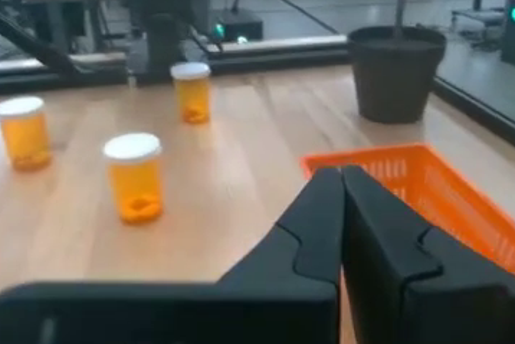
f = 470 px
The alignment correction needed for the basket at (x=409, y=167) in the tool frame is 9.1 centimetres to the right and 12.5 centimetres down.
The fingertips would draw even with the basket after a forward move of 26.0 centimetres.
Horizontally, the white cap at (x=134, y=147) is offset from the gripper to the left.
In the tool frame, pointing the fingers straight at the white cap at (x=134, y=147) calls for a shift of 13.7 centimetres to the left and 10.2 centimetres down.
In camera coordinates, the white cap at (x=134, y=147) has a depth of 38.0 centimetres.
